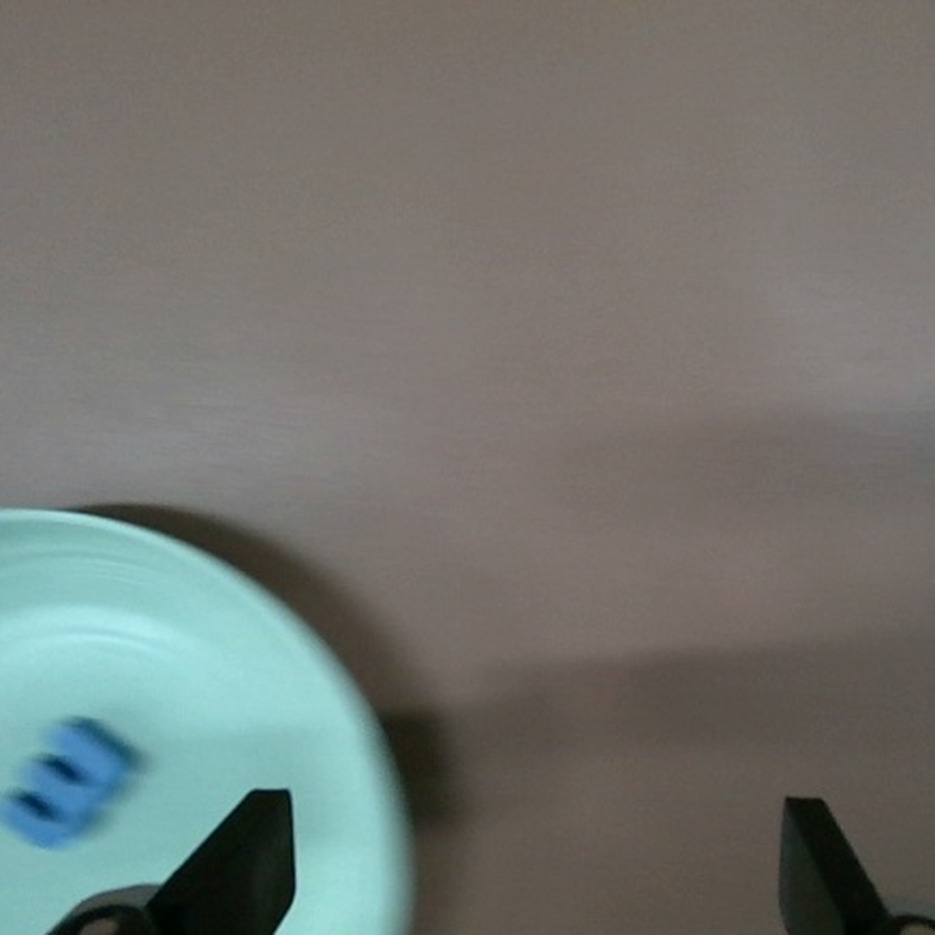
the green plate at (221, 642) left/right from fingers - 9.9 centimetres left
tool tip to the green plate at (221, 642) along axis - 8.2 centimetres
